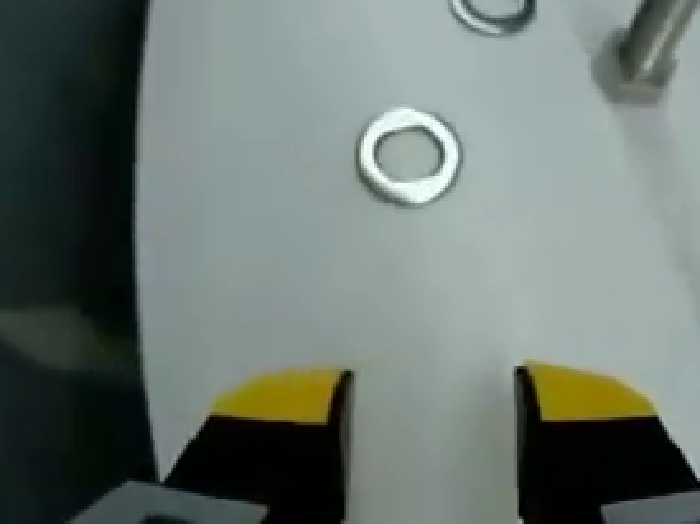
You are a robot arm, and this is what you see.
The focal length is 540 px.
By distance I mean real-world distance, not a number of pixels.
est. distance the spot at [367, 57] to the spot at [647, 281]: 13.2cm.
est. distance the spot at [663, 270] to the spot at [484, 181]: 6.9cm.
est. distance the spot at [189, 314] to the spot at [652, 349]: 14.9cm.
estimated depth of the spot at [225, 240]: 18.0cm.
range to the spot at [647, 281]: 16.0cm.
